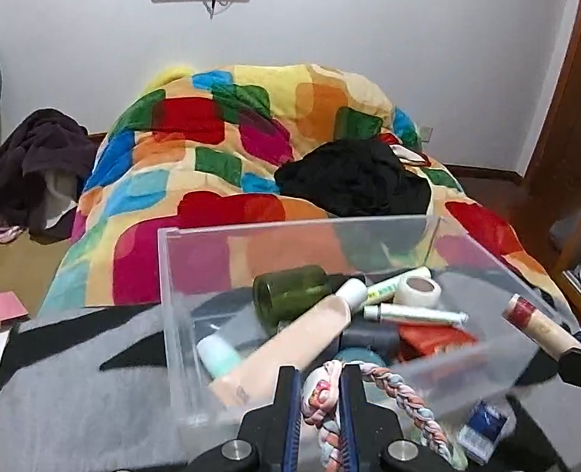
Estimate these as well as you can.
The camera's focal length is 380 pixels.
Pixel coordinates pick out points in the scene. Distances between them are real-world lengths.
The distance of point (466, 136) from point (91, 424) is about 239.4 centimetres.
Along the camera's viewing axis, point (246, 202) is 56.8 centimetres out.
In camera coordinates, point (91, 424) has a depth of 19.2 centimetres.
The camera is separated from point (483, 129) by 210.3 centimetres.
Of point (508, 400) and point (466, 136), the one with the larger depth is point (466, 136).
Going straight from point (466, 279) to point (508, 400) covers 11.6 centimetres.
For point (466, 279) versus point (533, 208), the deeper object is point (533, 208).
